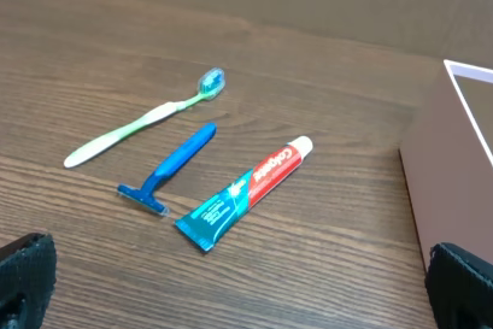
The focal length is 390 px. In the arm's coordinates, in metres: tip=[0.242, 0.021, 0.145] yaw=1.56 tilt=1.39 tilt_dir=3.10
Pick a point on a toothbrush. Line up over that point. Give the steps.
Toothbrush: pixel (212, 80)
Spot straight below the gripper: below the image
Gap right in the image ≈ -0.008 m
Gap up in the image ≈ 0.303 m
Image right, in the arm's axes = (cos(yaw), sin(yaw)) = (cos(1.56), sin(1.56)) = (0.011, 1.000)
Image up, in the arm's axes = (-sin(yaw), cos(yaw)) = (-1.000, 0.011)
Move = gap right × image right + gap up × image up = -0.008 × (0.011, 1.000) + 0.303 × (-1.000, 0.011) = (-0.303, -0.005) m
New position = tip + move = (0.242, 0.021) + (-0.303, -0.005) = (-0.061, 0.016) m
Length of the move = √((-0.303)² + (-0.005)²) = 0.303 m
Lined up before the move (within 0.02 m)? 0.303 ≥ 0.02, so no
